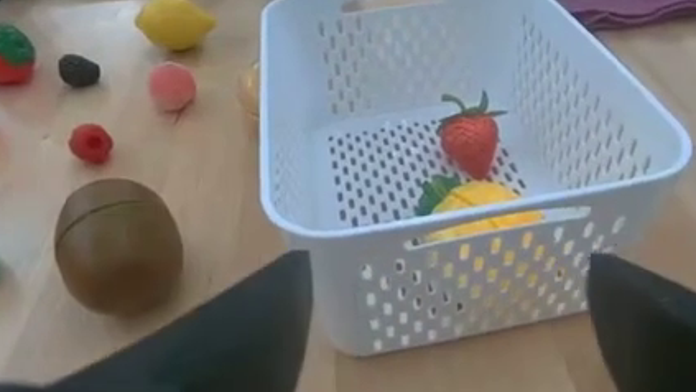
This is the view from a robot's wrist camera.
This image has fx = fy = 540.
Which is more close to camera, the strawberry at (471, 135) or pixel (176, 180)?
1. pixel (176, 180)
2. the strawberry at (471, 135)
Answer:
2
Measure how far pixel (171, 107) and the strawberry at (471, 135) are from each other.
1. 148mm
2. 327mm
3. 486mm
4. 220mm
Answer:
4
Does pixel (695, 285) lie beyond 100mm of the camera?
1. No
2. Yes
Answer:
2
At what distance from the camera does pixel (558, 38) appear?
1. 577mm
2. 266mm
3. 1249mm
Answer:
2
